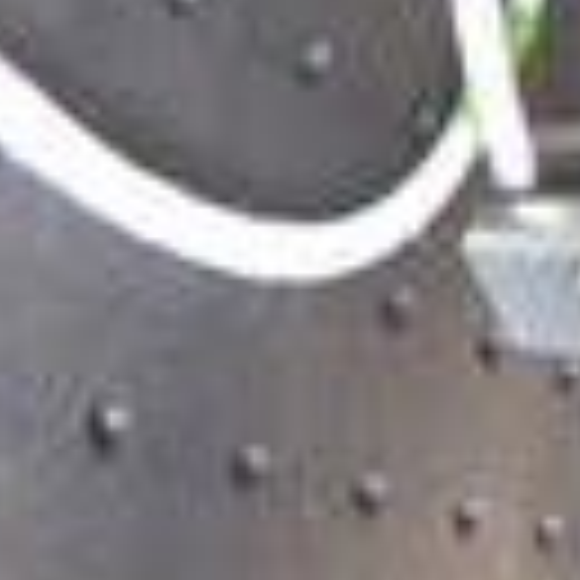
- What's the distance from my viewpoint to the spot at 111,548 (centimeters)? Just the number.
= 13.1
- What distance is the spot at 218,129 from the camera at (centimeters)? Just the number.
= 14.0
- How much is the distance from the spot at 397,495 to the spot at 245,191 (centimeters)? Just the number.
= 4.9
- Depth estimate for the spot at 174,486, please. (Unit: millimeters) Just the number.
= 137
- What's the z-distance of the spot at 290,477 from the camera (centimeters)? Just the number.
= 14.9
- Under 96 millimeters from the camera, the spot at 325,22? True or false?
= false
